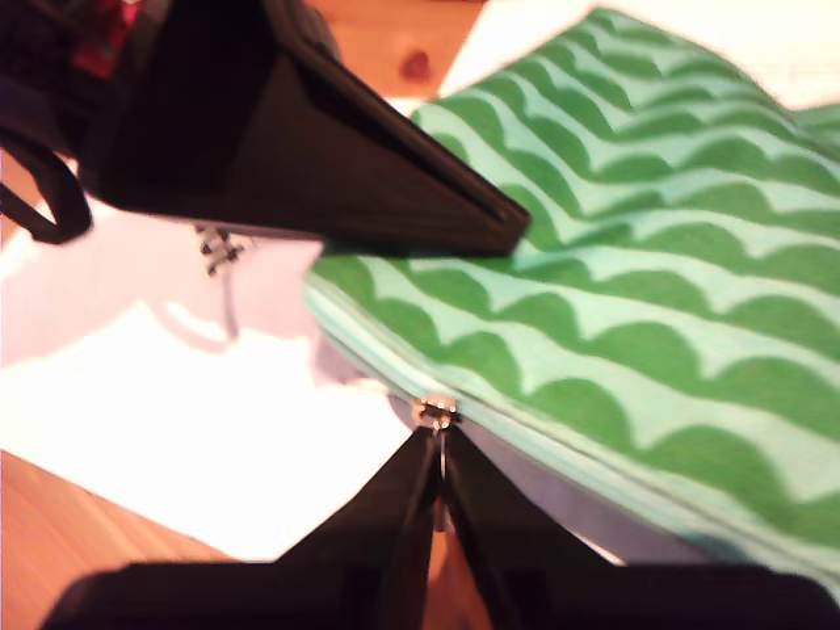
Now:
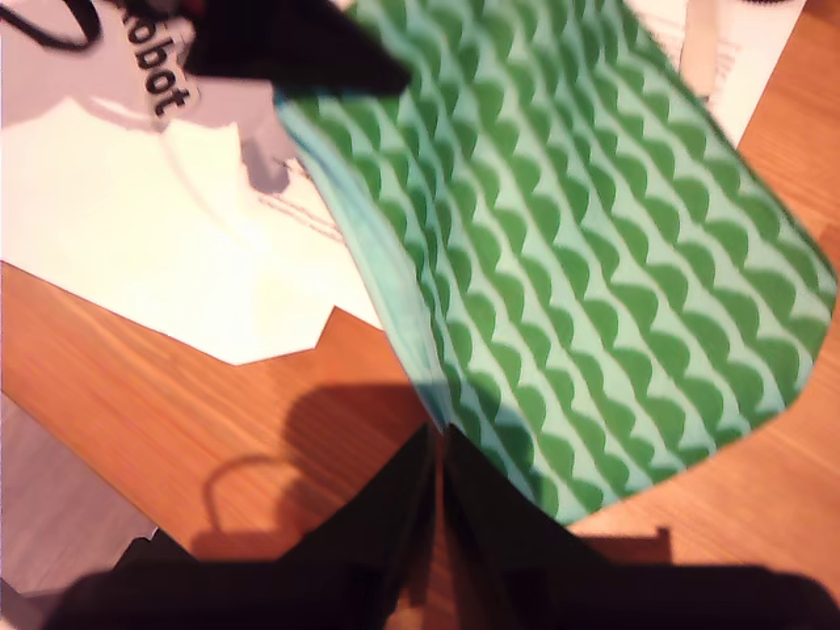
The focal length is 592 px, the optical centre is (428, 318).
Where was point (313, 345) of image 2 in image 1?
hidden
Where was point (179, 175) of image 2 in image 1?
[220, 344]
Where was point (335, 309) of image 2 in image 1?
hidden
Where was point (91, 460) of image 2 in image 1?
out of view
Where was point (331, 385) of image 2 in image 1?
hidden
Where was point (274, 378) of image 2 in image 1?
hidden
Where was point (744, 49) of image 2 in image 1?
out of view
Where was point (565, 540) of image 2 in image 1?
on the gripper
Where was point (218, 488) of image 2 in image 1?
out of view
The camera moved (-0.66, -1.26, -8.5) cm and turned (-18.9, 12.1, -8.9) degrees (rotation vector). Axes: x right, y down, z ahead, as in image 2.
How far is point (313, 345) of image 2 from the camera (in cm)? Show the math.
In image 1: hidden, so can't triangulate
Depth by eye ≈ 27.2 cm
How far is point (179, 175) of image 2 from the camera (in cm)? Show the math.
In image 1: (220, 344)
Lens distortion: small
Without the rotation = (220, 344) rotated by (18.9, -12.1, 8.9) degrees = (64, 86)
Parallax in x = 64 - 179 = -115 px
Pixels from centre = 64 - 428 = -364 px
Depth = (focal length · move right - pixels from centre · move ahead) / parallax = (592 · (-0.66) - (-364) · (-8.5)) / (-115) = (-390.72 - 3094) / (-115) = -3484.72 / (-115) = 30.3 cm
